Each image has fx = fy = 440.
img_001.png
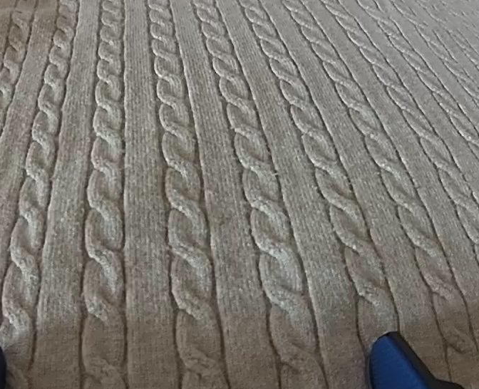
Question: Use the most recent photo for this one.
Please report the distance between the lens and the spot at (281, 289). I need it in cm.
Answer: 11.8

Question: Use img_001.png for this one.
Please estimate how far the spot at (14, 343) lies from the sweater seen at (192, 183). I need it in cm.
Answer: 7.3

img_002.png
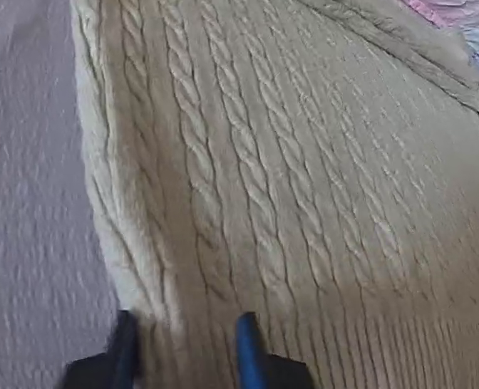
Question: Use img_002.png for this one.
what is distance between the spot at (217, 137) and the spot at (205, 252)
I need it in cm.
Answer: 5.1

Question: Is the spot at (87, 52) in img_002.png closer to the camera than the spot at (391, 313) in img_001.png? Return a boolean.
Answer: False

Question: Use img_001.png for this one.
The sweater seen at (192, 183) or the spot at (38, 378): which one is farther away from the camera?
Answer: sweater seen at (192, 183)

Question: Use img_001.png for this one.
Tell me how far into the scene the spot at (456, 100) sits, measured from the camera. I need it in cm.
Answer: 19.3

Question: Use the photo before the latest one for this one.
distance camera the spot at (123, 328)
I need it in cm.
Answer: 10.7

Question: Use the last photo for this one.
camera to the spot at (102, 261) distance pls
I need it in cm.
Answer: 12.7

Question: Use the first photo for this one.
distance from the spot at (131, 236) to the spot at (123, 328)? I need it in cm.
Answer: 2.9

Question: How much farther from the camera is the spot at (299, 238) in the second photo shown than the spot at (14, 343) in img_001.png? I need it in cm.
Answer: 7.1

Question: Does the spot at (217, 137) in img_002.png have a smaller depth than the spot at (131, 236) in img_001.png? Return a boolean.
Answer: False

